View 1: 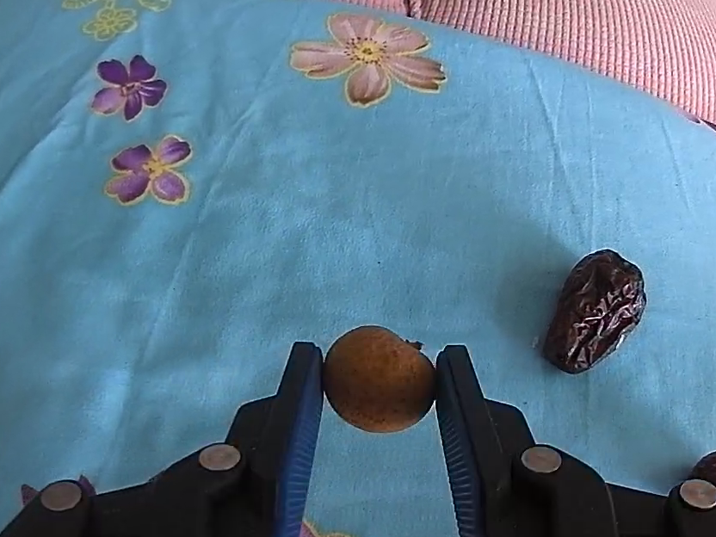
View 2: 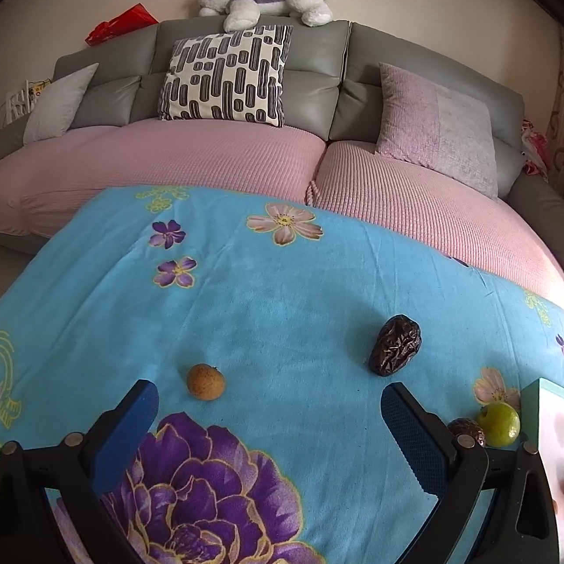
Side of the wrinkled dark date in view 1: right.
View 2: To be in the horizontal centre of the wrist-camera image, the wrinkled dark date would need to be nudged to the left.
